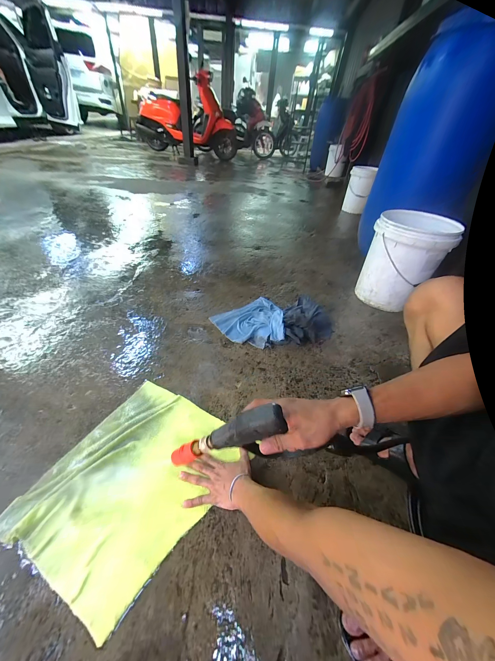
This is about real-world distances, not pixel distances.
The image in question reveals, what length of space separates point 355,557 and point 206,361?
65.9 centimetres

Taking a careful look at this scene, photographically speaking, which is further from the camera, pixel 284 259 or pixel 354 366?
pixel 284 259

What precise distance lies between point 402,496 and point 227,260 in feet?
4.145

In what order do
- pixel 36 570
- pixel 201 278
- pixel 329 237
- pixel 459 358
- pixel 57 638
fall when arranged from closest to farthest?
pixel 459 358 < pixel 57 638 < pixel 36 570 < pixel 201 278 < pixel 329 237

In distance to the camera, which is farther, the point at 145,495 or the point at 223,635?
the point at 145,495

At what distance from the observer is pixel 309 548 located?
0.725 ft

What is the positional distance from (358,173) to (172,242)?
6.143 ft

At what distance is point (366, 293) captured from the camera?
1108 mm

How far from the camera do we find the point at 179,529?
1.511 feet

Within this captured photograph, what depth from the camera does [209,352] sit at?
2.750 feet

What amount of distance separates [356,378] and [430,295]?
0.455 metres

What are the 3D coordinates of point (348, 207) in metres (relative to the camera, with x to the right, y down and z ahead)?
(1.053, -1.283, 2.420)

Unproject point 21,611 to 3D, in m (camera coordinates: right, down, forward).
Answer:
(-0.369, 0.458, 0.379)

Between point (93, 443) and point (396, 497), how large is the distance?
723mm

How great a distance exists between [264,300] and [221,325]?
0.260m

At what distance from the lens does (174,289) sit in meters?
1.136

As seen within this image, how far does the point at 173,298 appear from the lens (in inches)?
42.48

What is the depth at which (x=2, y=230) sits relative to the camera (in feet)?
5.309

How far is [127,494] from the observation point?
495mm

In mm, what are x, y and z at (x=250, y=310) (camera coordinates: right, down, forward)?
(12, -89, 1031)

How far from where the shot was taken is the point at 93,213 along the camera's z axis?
1.874 meters

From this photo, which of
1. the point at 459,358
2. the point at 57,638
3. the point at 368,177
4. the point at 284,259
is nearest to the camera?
the point at 459,358

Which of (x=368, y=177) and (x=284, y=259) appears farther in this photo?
(x=368, y=177)
